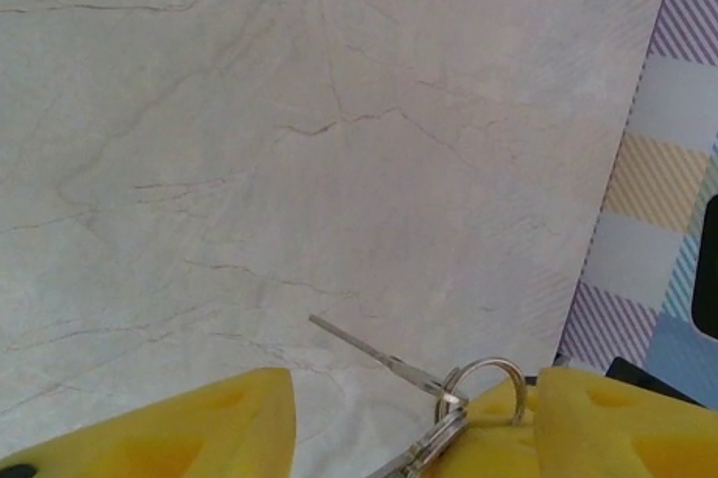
Is the closest approach of the TCP's axis to the key near column 427, row 452 within 2cm? -> no
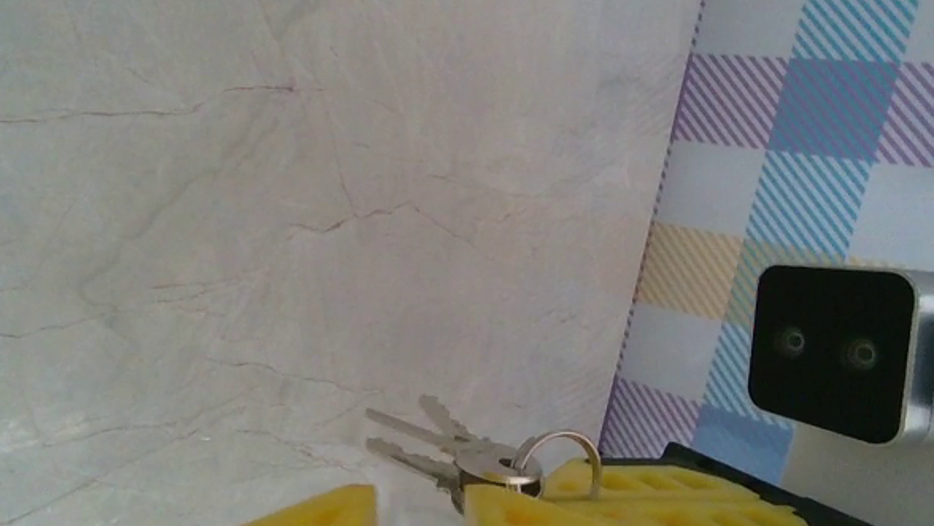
Is the closest approach of the TCP's axis to the thin silvery key within 3cm? -> yes
